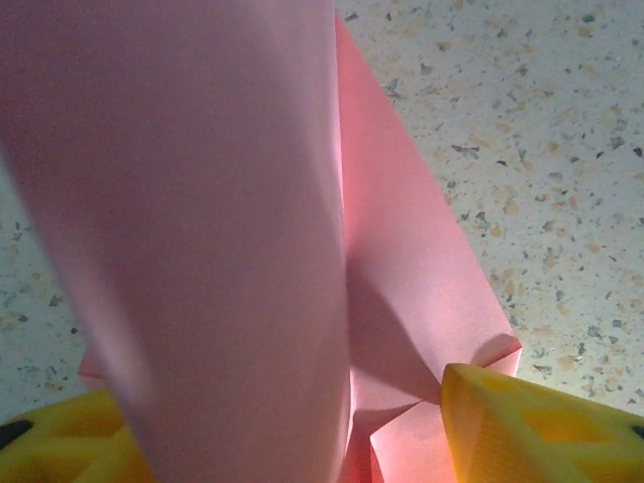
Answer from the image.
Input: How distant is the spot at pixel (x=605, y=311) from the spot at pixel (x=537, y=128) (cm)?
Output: 4.7
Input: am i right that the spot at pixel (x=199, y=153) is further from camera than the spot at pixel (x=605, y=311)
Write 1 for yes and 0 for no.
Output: 0
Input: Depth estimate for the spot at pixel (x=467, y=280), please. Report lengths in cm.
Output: 9.2
